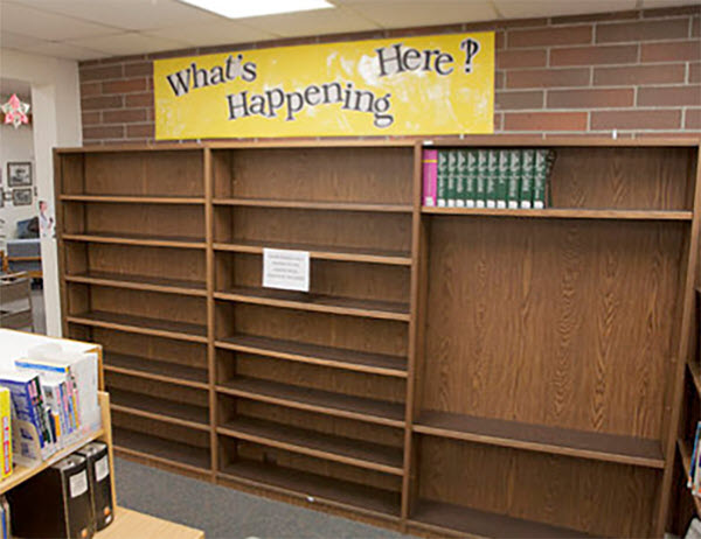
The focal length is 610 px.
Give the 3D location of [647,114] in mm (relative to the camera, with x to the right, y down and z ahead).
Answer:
(1295, -674, 2660)

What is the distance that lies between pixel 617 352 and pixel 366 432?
1.38m

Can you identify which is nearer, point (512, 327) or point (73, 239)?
point (512, 327)

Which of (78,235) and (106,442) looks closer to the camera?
(106,442)

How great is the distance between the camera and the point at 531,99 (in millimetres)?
2828

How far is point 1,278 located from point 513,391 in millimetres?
4801

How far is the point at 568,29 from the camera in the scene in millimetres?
2723

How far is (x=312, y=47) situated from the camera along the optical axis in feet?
10.6

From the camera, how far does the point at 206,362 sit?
378cm

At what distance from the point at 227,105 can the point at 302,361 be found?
1515 millimetres

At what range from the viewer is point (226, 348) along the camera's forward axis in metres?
3.45

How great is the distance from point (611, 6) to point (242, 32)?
1.74 meters

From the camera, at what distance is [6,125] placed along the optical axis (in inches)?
333

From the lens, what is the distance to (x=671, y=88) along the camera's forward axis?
103 inches

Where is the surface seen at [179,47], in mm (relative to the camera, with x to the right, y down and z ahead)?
(-984, -1280, 3512)

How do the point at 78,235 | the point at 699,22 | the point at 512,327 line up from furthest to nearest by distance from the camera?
the point at 78,235, the point at 512,327, the point at 699,22

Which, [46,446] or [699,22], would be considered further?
[699,22]

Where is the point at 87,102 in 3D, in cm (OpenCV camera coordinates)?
(-172, -110, 400)

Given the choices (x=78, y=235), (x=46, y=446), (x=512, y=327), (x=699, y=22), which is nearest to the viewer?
(x=46, y=446)

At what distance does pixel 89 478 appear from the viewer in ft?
6.15

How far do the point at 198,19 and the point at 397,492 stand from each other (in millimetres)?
2612

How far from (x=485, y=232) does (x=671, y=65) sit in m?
1.06

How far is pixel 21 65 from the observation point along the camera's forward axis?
3.74 metres
